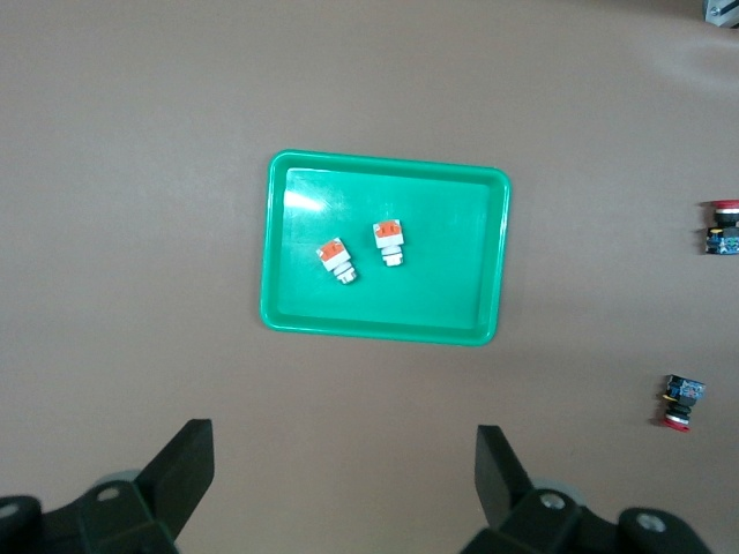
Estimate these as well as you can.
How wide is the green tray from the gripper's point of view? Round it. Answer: That'd be about 34cm.
